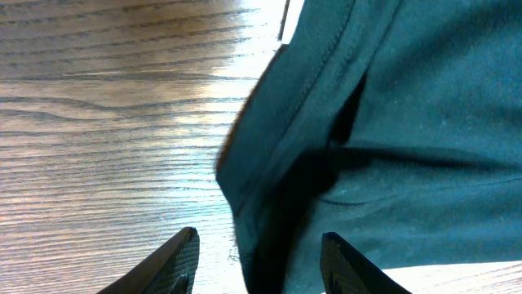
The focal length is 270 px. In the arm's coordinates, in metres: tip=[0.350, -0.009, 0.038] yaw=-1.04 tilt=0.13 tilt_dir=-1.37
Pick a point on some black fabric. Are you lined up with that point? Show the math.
Black fabric: pixel (372, 155)
Going straight down, the gripper lands at: (249, 173)
Error right in the image ≈ 0.061 m
Error up in the image ≈ 0.008 m
Image right, in the arm's axes = (cos(yaw), sin(yaw)) = (cos(-1.04), sin(-1.04)) = (0.506, -0.862)
Image up, in the arm's axes = (-sin(yaw), cos(yaw)) = (0.862, 0.506)
Move = error right × image right + error up × image up = 0.061 × (0.506, -0.862) + 0.008 × (0.862, 0.506) = (0.038, -0.049) m
Target = tip + move = (0.350, -0.009) + (0.038, -0.049) = (0.388, -0.058) m
Distance to move = √(0.038² + (-0.049)²) = 0.062 m
Lined up (within 0.02 m)? 0.062 ≥ 0.02, so no
